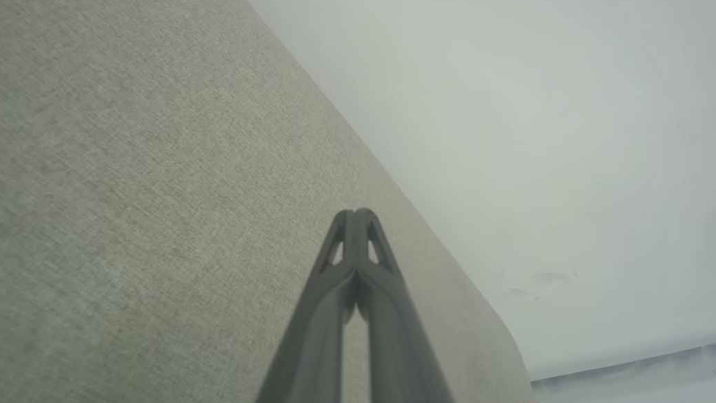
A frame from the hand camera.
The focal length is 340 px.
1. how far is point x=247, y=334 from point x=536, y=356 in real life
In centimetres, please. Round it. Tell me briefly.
From point x=536, y=356 to point x=247, y=334 it is 114 cm.
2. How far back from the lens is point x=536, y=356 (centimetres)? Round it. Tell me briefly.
Measured from the camera, point x=536, y=356 is 105 cm away.
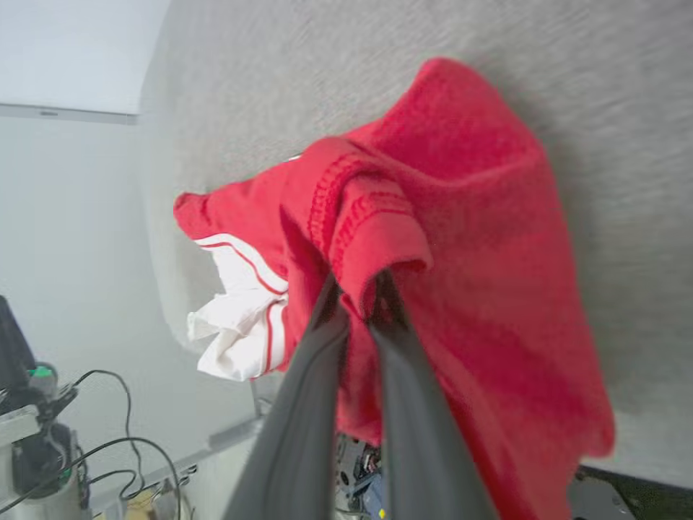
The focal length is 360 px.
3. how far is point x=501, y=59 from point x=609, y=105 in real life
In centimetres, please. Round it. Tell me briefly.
From point x=609, y=105 to point x=501, y=59 it is 4 cm.
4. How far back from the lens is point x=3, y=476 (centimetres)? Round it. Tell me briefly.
Measured from the camera, point x=3, y=476 is 31 cm away.
